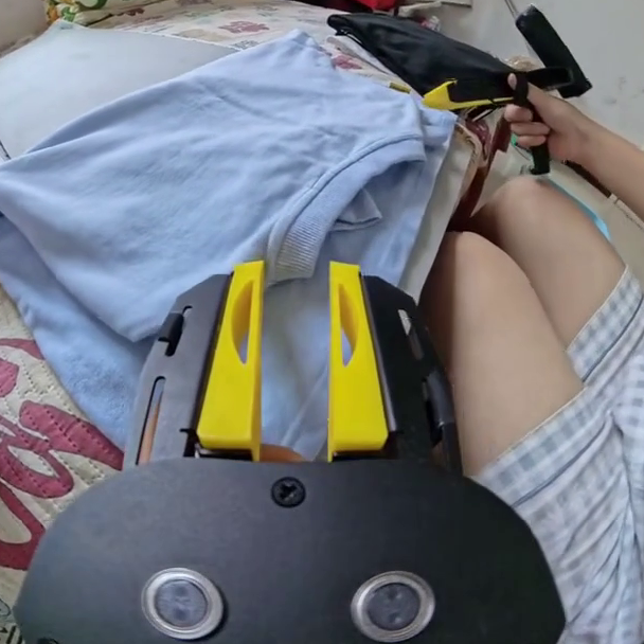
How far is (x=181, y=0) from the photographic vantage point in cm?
75.5

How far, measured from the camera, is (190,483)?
0.05 metres

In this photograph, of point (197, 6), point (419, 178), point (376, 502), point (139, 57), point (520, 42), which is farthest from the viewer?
point (520, 42)

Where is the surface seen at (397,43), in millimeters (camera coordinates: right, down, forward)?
(208, -658, 504)

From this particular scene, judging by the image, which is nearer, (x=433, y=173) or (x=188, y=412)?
(x=188, y=412)

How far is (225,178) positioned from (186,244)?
0.279 feet

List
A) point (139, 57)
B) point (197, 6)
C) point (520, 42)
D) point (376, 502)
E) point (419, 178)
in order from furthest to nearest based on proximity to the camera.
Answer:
point (520, 42)
point (197, 6)
point (139, 57)
point (419, 178)
point (376, 502)

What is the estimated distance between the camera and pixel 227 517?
49 millimetres

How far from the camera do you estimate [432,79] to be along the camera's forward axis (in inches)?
19.52

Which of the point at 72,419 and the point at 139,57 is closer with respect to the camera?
the point at 72,419

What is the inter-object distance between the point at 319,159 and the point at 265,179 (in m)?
0.07

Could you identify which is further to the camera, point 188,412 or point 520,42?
point 520,42

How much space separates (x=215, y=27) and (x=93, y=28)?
0.67m

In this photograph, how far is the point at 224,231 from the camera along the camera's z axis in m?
0.25

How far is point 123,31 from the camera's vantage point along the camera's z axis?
50.9 cm

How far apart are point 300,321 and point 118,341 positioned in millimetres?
145

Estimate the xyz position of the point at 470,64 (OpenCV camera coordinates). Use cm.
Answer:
(38.9, -59.5, 49.3)

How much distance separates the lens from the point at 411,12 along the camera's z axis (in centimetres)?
131.1

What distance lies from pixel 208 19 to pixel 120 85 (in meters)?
0.69

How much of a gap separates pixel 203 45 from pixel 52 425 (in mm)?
789

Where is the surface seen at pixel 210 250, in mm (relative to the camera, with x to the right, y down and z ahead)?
(-97, -60, 241)

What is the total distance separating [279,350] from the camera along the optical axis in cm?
22.6

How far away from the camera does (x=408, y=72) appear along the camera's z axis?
0.51 meters
